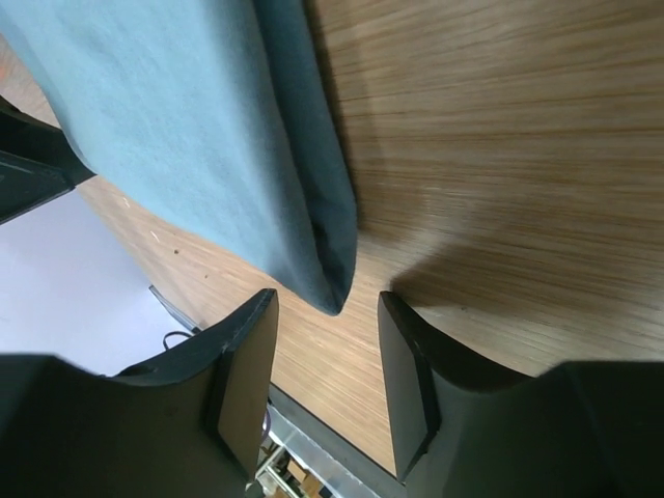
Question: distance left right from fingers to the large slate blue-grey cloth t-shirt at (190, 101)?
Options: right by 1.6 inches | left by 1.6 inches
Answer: left by 1.6 inches

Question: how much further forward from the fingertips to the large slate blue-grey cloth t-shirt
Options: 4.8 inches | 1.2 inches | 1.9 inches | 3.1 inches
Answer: 1.2 inches

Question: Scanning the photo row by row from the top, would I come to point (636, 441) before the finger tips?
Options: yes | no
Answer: no

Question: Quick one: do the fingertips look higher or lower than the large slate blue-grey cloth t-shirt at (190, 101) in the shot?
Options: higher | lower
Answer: lower

